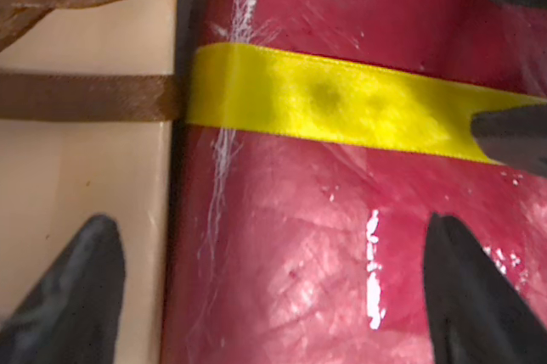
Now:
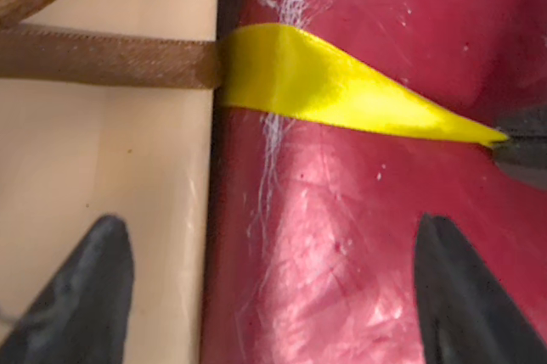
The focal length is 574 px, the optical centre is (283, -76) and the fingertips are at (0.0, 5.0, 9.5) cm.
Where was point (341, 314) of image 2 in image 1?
[293, 334]
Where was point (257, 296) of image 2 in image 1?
[206, 317]
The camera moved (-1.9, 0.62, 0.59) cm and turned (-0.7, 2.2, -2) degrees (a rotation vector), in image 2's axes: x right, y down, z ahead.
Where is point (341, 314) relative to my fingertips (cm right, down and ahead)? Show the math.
In image 1: (293, 334)
Lens distortion: small
With the camera's turn undone = (293, 334) rotated by (0.7, -2.2, 2) degrees = (257, 323)
Disparity in x = 257 − 341 = -84 px
Pixels from centre = 257 − 283 = -26 px
Depth = (focal length × move right − pixels from centre × move ahead) / disparity = (574 × (-1.9) − (-26) × 0.59) / (-84) = (-1090.6 − (-15.34)) / (-84) = -1075.26 / (-84) = 12.8 cm
Right of the camera ≈ 1.3 cm
Down from the camera ≈ 8.2 cm
From the fingertips = (right, down, depth) − fingertips = (1.3, 8.2, 12.8) − (0.0, 5.0, 9.5) = (1.3, 3.2, 3.3) cm
Would the fingertips close on that exact spot? no
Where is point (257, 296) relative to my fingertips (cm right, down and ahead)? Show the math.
In image 1: (206, 317)
Lens distortion: small
With the camera's turn undone = (206, 317) rotated by (0.7, -2.2, 2) degrees = (171, 306)
Disparity in x = 171 − 257 = -86 px
Pixels from centre = 171 − 283 = -112 px
Depth = (focal length × move right − pixels from centre × move ahead) / disparity = (574 × (-1.9) − (-112) × 0.59) / (-86) = (-1090.6 − (-66.08)) / (-86) = -1024.52 / (-86) = 11.9 cm
Right of the camera ≈ -0.5 cm
Down from the camera ≈ 7.2 cm
From the fingertips = (right, down, depth) − fingertips = (-0.5, 7.2, 11.9) − (0.0, 5.0, 9.5) = (-0.5, 2.2, 2.4) cm
Would the fingertips close on that exact spot? no
